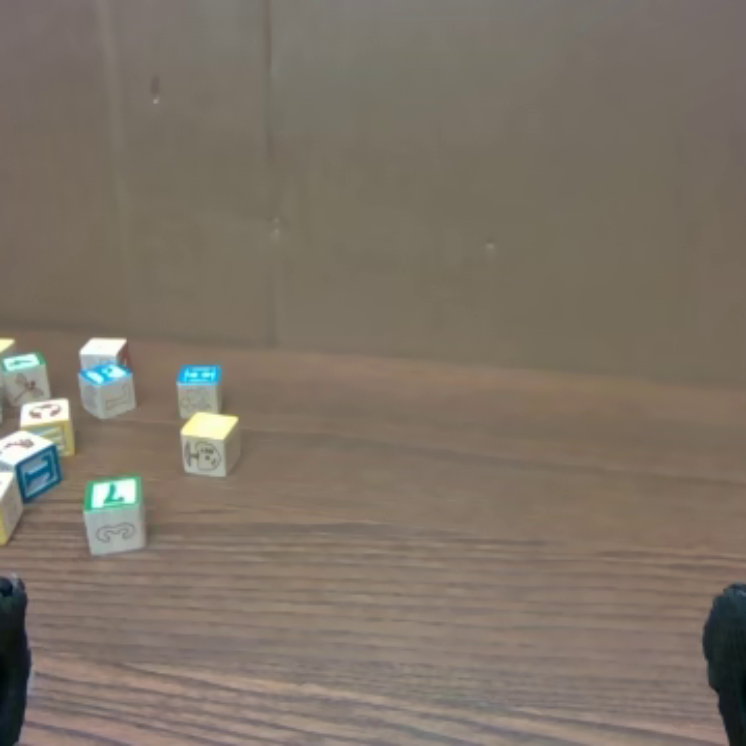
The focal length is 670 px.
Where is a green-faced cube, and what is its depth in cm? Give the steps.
Location: (112, 504)
Opposite edges: (109, 478), (120, 550)
Apparent span = √((120 - 109)² + (550 - 478)²) = 73 px
Physical span ≈ 4.1 cm
Distance = focal length · physical span / apparent span = 670 · 4.1 / 73 = 37.6 cm
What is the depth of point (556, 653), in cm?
32.6
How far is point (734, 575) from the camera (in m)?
0.383
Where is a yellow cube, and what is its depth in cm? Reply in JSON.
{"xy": [44, 415], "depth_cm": 45.3}
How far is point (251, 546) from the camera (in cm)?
38.8
